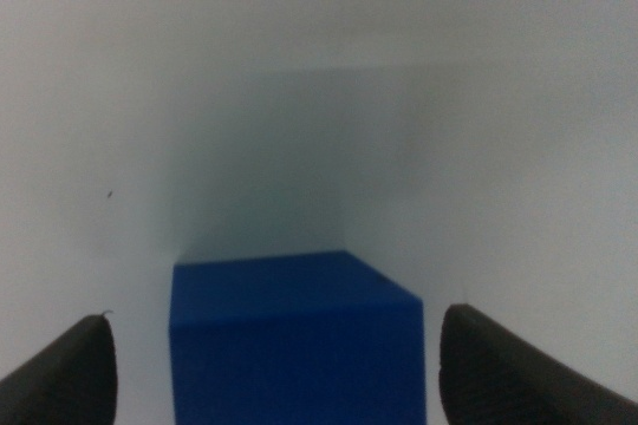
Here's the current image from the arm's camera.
Estimate the straight-line distance from the gripper tips to the blue cube.
=> Looks like 1.0cm.
